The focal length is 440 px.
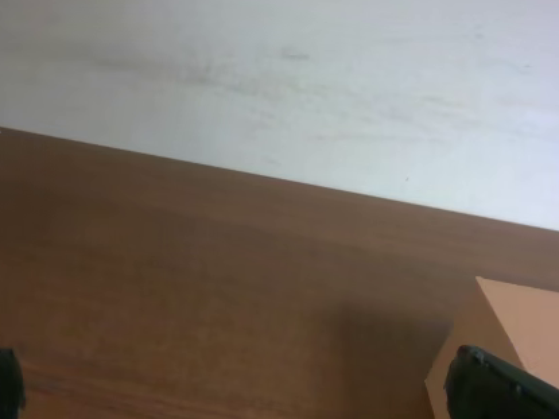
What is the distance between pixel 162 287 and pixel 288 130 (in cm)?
31.1

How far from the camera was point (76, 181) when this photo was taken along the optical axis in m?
0.531

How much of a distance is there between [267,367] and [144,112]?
429 millimetres

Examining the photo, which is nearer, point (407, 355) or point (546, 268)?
point (407, 355)

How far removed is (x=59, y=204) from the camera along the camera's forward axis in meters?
0.476

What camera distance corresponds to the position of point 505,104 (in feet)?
1.862

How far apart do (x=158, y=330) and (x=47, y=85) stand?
1.509ft

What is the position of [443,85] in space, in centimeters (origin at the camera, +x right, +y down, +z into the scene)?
(20.3, -15.4, 56.4)

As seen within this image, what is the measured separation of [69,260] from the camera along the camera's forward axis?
1.290 feet

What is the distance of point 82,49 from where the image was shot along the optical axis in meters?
0.583

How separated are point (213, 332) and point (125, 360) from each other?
0.072 meters

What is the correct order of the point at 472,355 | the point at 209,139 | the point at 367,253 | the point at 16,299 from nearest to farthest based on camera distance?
the point at 472,355, the point at 16,299, the point at 367,253, the point at 209,139

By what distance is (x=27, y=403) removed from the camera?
26.2cm

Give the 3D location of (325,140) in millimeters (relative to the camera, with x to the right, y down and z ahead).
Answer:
(61, -94, 611)

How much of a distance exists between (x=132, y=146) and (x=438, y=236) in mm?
444

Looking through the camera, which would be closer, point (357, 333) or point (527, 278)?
point (357, 333)

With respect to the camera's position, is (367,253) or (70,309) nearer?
(70,309)

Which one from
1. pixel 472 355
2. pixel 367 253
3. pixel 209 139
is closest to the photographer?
pixel 472 355

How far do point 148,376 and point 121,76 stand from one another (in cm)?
44.5

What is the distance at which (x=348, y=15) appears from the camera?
21.15 inches

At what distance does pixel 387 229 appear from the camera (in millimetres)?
556

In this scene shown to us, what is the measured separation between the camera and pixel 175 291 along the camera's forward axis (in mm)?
382

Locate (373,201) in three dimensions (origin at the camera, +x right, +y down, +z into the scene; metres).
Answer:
(0.129, -0.011, 0.623)
